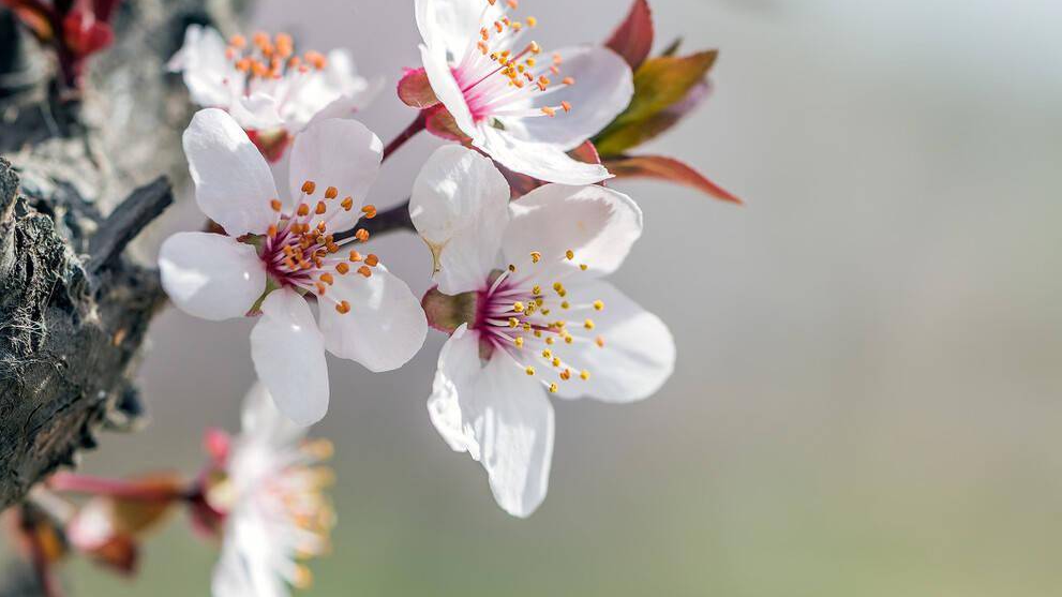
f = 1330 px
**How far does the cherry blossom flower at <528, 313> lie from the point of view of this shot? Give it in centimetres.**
9.5cm

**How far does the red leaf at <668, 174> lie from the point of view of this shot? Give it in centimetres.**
9.9cm

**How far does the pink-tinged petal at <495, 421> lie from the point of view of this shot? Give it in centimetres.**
9.0cm

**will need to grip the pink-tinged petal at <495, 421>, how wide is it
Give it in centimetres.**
0.7cm

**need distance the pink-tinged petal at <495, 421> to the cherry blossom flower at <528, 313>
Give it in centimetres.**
0.9cm

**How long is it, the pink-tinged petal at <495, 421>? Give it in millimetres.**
13mm

